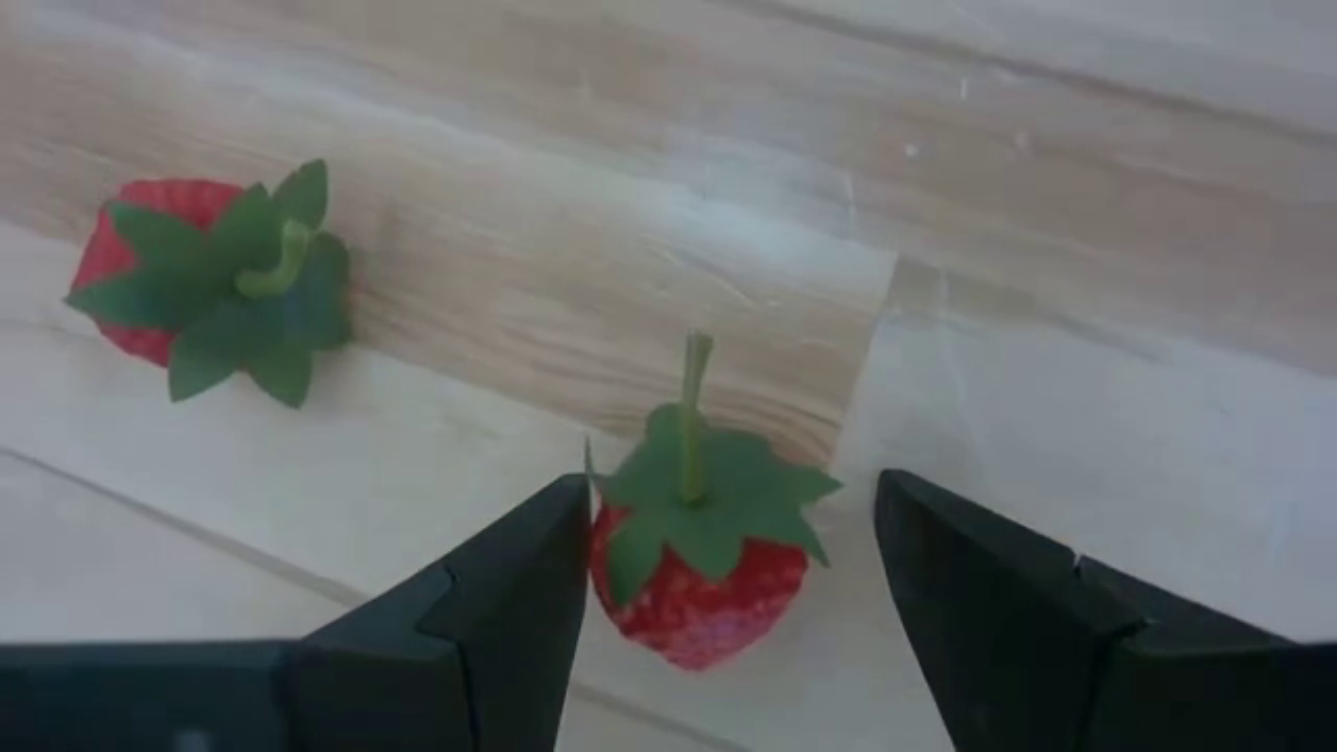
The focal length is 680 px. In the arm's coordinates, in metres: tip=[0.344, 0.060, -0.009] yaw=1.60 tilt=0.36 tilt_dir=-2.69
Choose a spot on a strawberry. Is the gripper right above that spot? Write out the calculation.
Strawberry: pixel (696, 554)
Going straight down, the gripper lands at: (737, 495)
Error right in the image ≈ -0.005 m
Error up in the image ≈ -0.007 m
Image right, in the arm's axes = (cos(yaw), sin(yaw)) = (cos(1.60), sin(1.60)) = (-0.029, 1.000)
Image up, in the arm's axes = (-sin(yaw), cos(yaw)) = (-1.000, -0.029)
Move = error right * image right + error up * image up = -0.005 * (-0.029, 1.000) + (-0.007) * (-1.000, -0.029) = (0.007, -0.005) m
Target = tip + move = (0.344, 0.060) + (0.007, -0.005) = (0.351, 0.055) m
Distance to move = sqrt(0.007^2 + (-0.005)^2) = 0.009 m
Lined up (within 0.02 m)? 0.009 < 0.02, so yes
